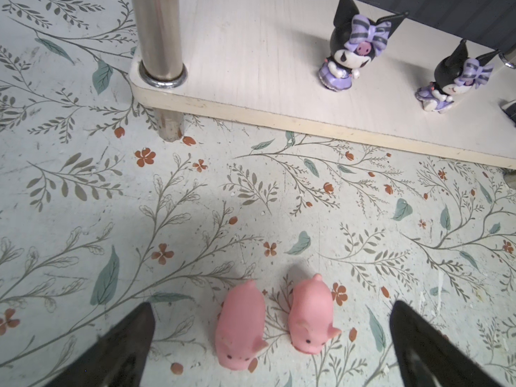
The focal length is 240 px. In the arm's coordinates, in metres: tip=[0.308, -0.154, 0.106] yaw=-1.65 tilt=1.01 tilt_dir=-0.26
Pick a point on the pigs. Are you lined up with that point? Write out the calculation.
Pigs: at (240, 323)
Where the gripper would land if it went straight down: (239, 320)
Error right in the picture: about 0.001 m
Error up in the picture: about -0.001 m
Picture right, in the arm's axes = (cos(yaw), sin(yaw)) = (cos(-1.65), sin(-1.65)) = (-0.079, -0.997)
Picture up, in the arm's axes = (-sin(yaw), cos(yaw)) = (0.997, -0.079)
Move = error right * picture right + error up * picture up = 0.001 * (-0.079, -0.997) + (-0.001) * (0.997, -0.079) = (-0.001, -0.001) m
New position = tip + move = (0.308, -0.154) + (-0.001, -0.001) = (0.307, -0.155) m
Length of the move = sqrt((-0.001)^2 + (-0.001)^2) = 0.001 m
Lined up (within 0.02 m)? 0.001 < 0.02, so yes
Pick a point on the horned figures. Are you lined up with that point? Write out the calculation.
Horned figures: at (355, 47)
Where the gripper would land if it went straight down: (239, 320)
Error right in the picture: about 0.056 m
Error up in the picture: about 0.156 m
Picture right, in the arm's axes = (cos(yaw), sin(yaw)) = (cos(-1.65), sin(-1.65)) = (-0.079, -0.997)
Picture up, in the arm's axes = (-sin(yaw), cos(yaw)) = (0.997, -0.079)
Move = error right * picture right + error up * picture up = 0.056 * (-0.079, -0.997) + 0.156 * (0.997, -0.079) = (0.151, -0.068) m
New position = tip + move = (0.308, -0.154) + (0.151, -0.068) = (0.459, -0.222) m
Length of the move = sqrt(0.151^2 + (-0.068)^2) = 0.166 m
Lined up (within 0.02 m)? 0.166 >= 0.02, so no
